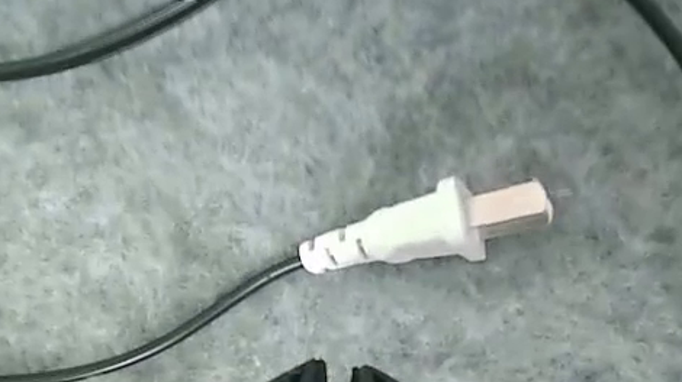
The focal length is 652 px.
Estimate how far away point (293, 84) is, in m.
0.146
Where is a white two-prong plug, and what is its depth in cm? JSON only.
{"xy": [407, 235], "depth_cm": 13.2}
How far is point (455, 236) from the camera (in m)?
0.127
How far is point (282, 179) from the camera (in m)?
0.150
